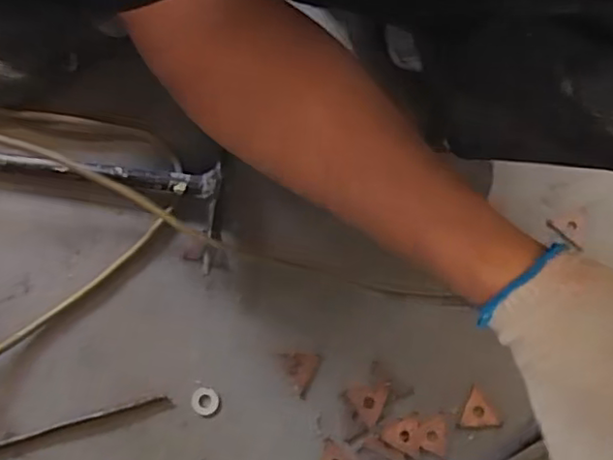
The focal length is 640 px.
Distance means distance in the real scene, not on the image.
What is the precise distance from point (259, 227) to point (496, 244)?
353 millimetres

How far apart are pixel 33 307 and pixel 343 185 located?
377 millimetres

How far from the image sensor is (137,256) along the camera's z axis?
58.3 centimetres

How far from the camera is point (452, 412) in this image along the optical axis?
591 mm

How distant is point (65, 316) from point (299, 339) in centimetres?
21.3

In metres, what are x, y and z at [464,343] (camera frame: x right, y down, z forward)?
(0.145, 0.106, 0.609)

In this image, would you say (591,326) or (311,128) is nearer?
(591,326)

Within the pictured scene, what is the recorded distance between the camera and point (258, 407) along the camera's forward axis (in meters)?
0.566

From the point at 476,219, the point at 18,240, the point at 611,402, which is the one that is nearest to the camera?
the point at 611,402

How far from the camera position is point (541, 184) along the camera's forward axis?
662mm

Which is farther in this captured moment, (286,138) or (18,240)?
(18,240)

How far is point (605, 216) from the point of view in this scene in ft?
2.297

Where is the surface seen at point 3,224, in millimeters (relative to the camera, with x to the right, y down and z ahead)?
(-286, -6, 582)

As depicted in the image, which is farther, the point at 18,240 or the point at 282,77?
the point at 18,240

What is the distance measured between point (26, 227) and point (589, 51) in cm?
48.8

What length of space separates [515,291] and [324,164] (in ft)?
0.343

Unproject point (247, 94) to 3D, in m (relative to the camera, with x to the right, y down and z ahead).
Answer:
(-0.030, -0.068, 0.318)

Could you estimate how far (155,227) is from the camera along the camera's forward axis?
58.9 cm

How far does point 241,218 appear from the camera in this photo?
2.009 feet

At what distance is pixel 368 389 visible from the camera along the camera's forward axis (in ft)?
1.913

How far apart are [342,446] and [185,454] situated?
138mm

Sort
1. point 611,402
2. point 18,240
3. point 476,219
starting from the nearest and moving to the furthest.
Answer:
point 611,402 < point 476,219 < point 18,240

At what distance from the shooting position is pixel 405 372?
0.594m
